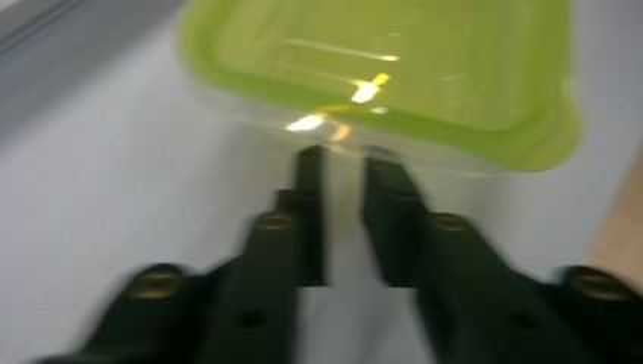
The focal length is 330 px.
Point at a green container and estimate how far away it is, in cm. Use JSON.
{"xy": [422, 79], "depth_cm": 14.4}
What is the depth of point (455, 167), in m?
0.125
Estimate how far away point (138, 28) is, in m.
0.161
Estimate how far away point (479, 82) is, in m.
0.145
